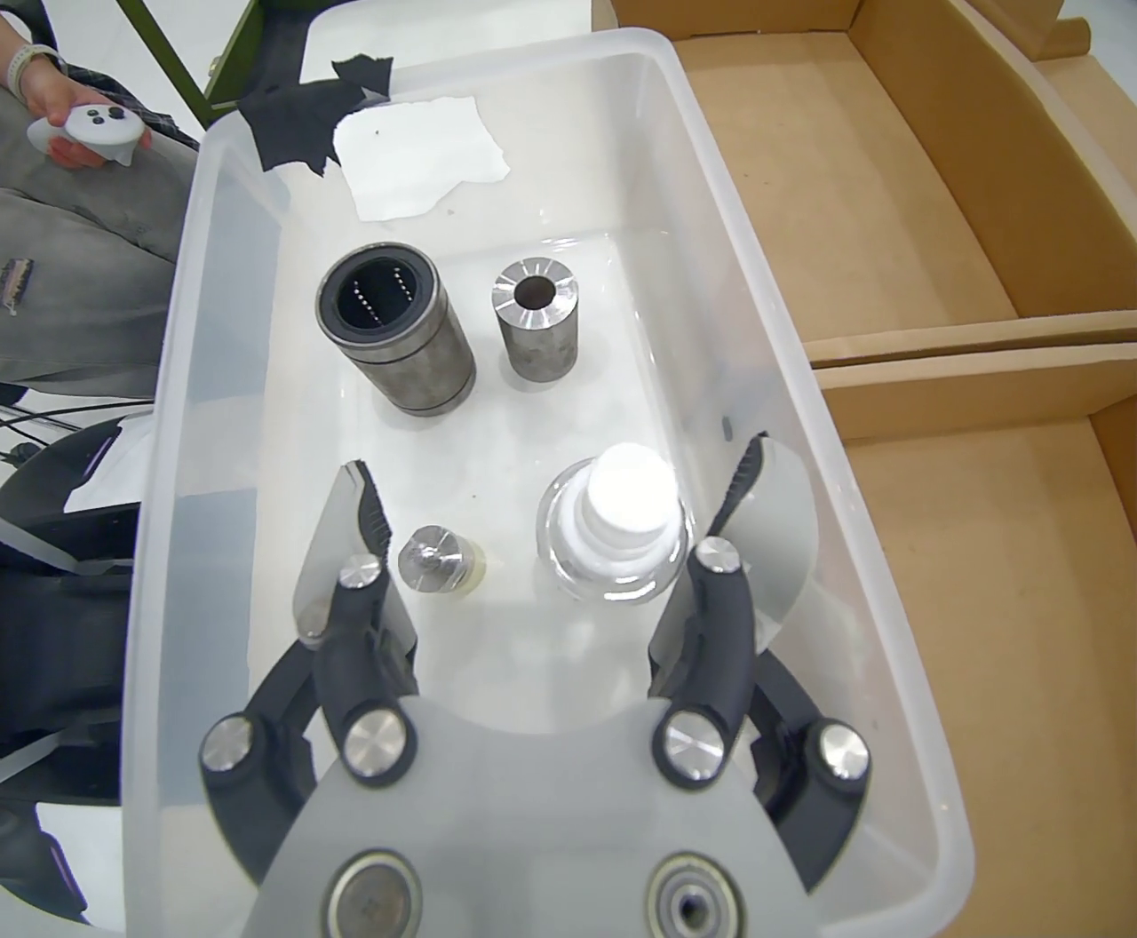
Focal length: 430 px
Before I do anything, I need to know how wide the smaller steel bushing at (535,321) is. (in inches)
I'd put it at 1.4 in.
Along the viewing direction, how far away is the large dark linear bearing at (394,328) (inches)?
Roughly 6.4 in.
Report the point-to-point distance between the bin at (709,186) and the smaller steel bushing at (535,321). (in inches)
The distance is about 3.3 in.
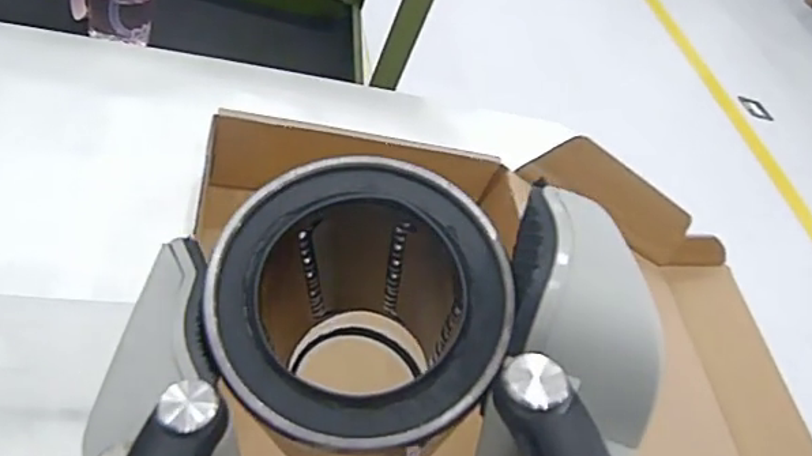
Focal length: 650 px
Before I do anything, I need to know how wide the bearing at (361,180) is. (in inches)
I'd put it at 2.0 in.
Along the viewing direction, how far away is the bearing at (361,180) (inches)?
Roughly 4.5 in.
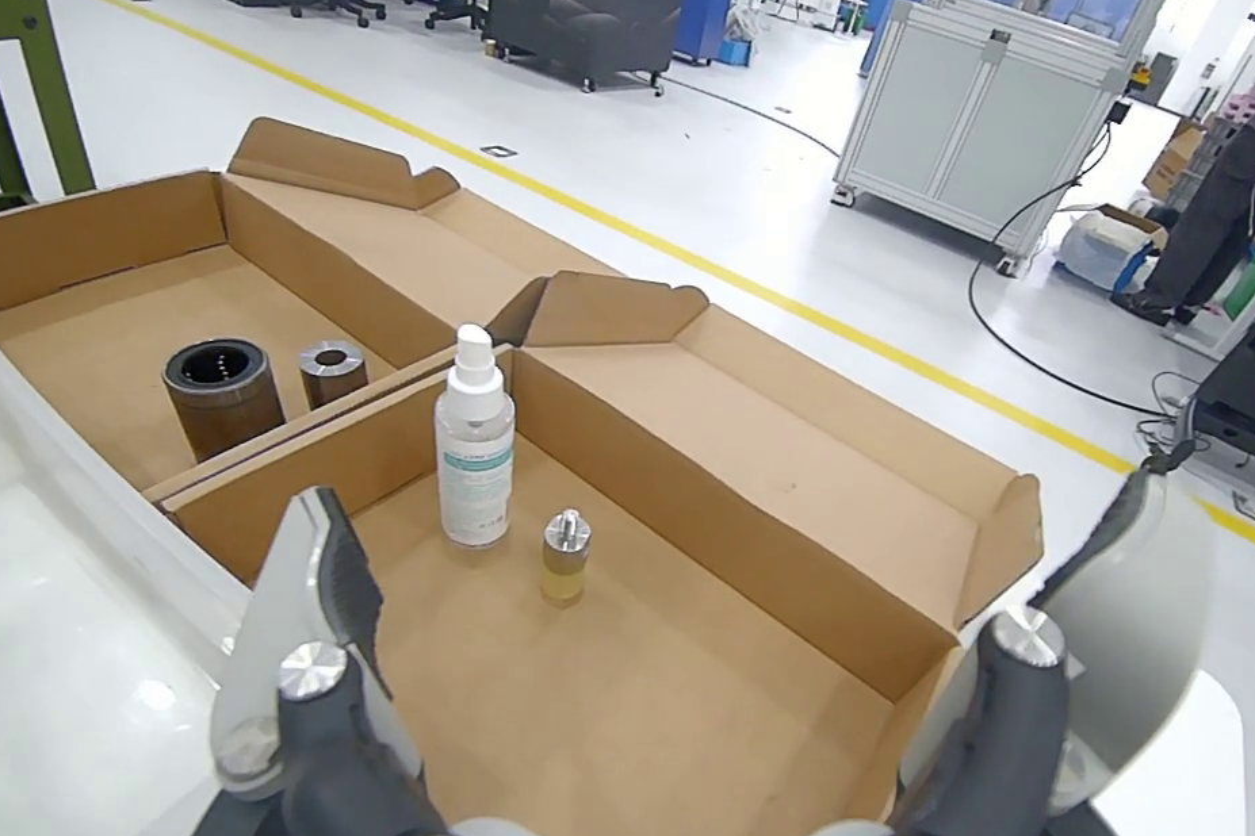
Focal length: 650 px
Before I do anything, I need to know how wide the bottle at (477,464) is. (in inches)
I'd put it at 1.6 in.
Along the viewing direction, how far away is the fitting at (566,559) (inches)?
Roughly 13.8 in.
